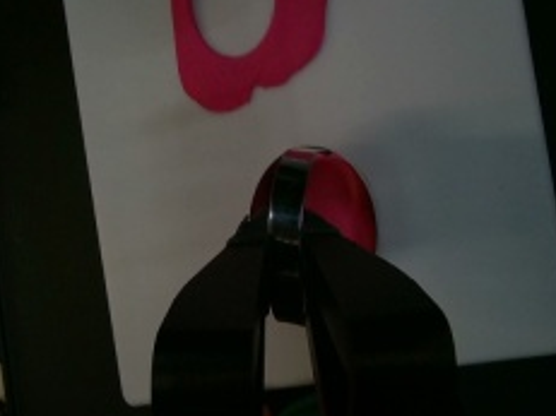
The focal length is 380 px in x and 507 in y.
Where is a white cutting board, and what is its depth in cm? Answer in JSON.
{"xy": [422, 78], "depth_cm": 20.1}
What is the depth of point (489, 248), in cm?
19.4
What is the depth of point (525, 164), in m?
0.188
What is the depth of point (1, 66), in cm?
28.6
